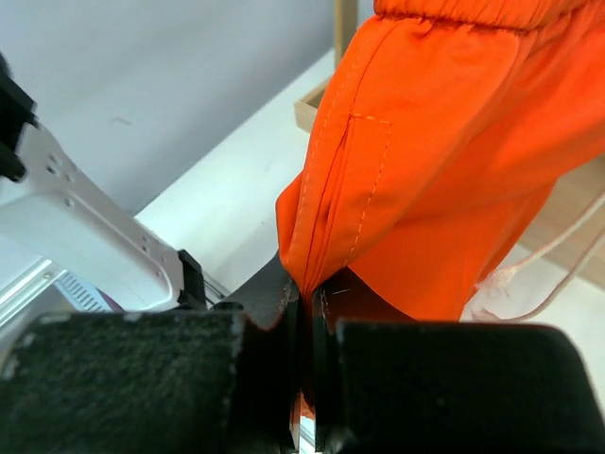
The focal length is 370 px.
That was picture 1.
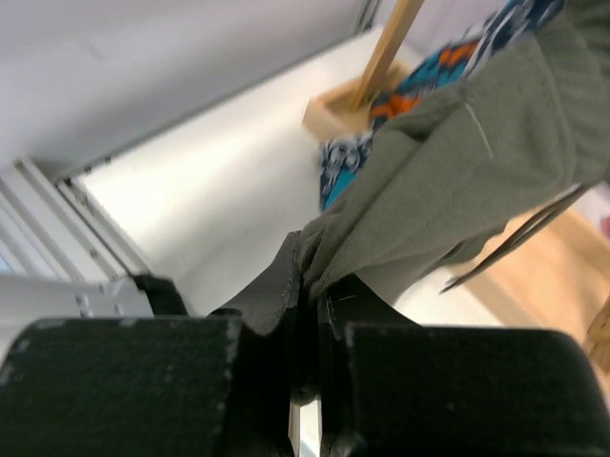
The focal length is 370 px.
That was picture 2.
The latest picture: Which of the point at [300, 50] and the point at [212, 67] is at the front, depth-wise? point at [212, 67]
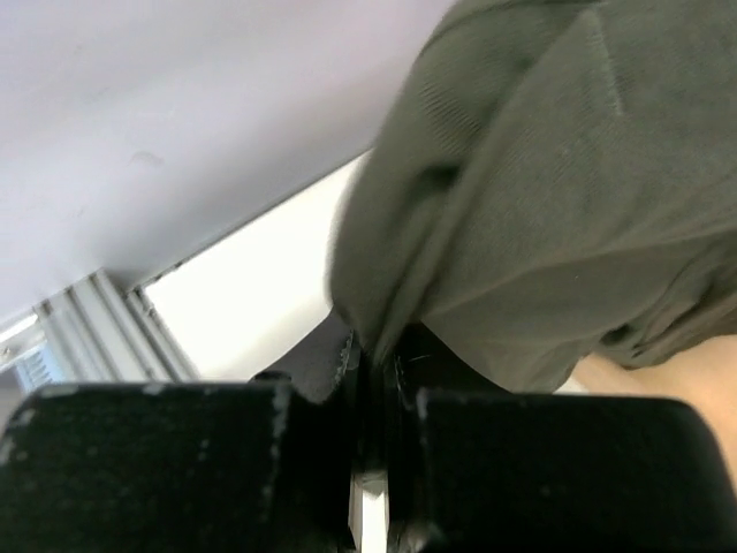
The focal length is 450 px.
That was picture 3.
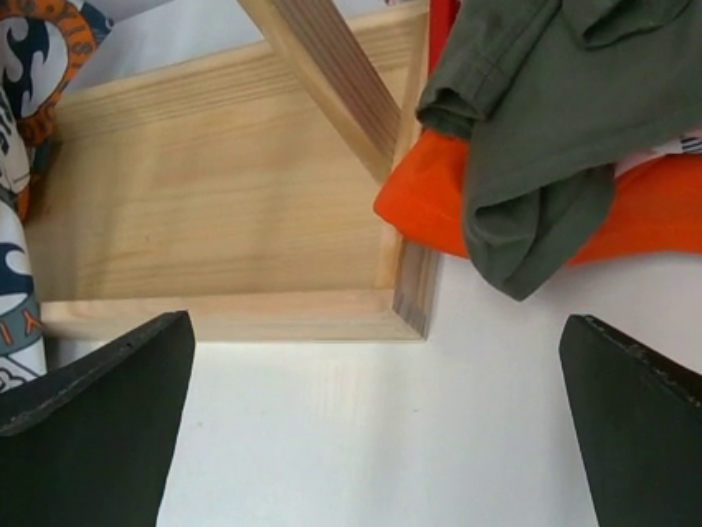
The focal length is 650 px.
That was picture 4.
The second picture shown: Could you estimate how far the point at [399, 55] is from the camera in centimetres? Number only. 82.9
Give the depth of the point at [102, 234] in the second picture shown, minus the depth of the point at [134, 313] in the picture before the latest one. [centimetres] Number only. -11.2
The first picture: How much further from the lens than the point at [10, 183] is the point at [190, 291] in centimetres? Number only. 18.0
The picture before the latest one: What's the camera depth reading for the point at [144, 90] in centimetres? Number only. 44.4
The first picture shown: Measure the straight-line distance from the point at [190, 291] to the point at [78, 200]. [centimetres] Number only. 16.4
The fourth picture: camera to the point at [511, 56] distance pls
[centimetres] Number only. 27.0
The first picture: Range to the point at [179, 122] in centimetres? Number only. 65.2
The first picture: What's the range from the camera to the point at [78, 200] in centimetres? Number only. 25.3
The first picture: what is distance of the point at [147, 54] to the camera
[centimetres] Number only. 55.7
